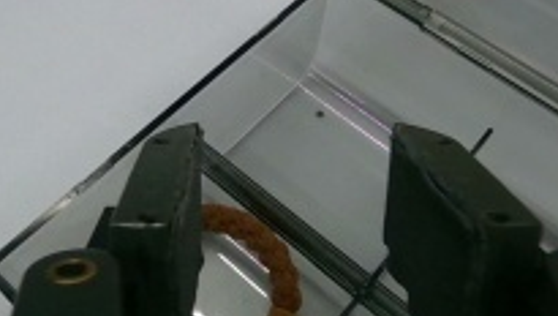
**Question:** Is the point at <279, 170> out past 45 cm from the camera?
**Answer:** No

**Question:** the depth at the point at <170, 257>?
**Answer:** 7.4 cm

**Question:** How far away from the viewer does the point at <548, 96> sit?
**Answer:** 16.0 cm

**Question:** How do the point at <466, 58> and the point at <172, 83> compare, which is closer to the camera?
**Answer:** The point at <466, 58>

**Question:** In terms of depth, which comes first from the camera: the point at <289, 55> or the point at <453, 287>?
**Answer:** The point at <453, 287>

